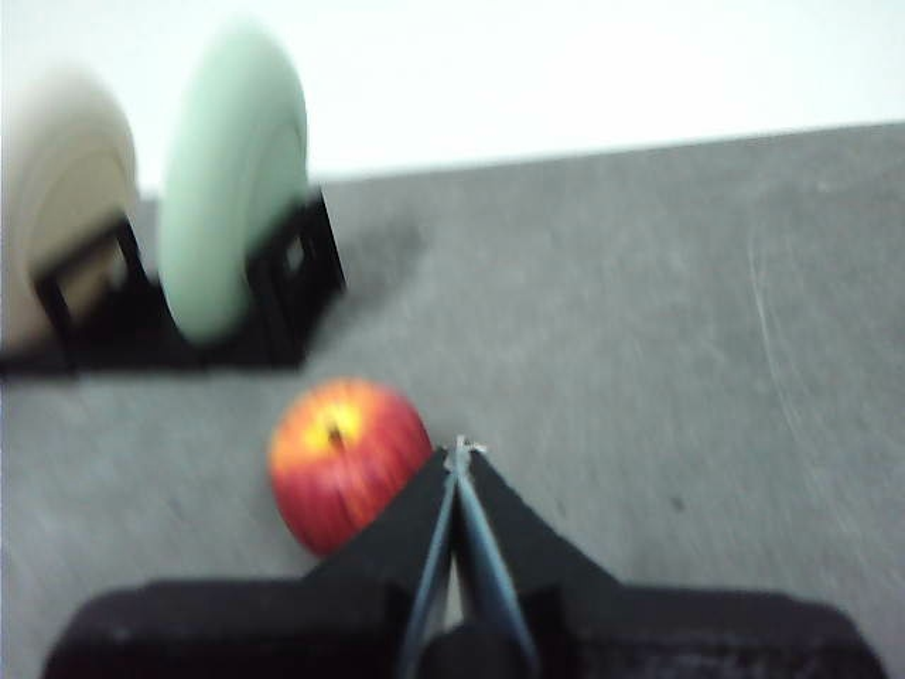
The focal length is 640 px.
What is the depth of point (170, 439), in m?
0.38
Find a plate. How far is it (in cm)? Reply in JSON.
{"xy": [236, 176], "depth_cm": 35.0}
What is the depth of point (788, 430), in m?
0.32
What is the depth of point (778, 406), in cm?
33.4
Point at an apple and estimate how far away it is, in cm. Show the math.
Pixel: (349, 442)
Edges: (282, 512), (400, 394)
Apparent span = √((400 − 282)² + (512 − 394)²) = 167 px
Real span ≈ 6.8 cm
Depth = focal length × real span ÷ apparent span = 640 × 6.8 ÷ 167 = 26.1 cm
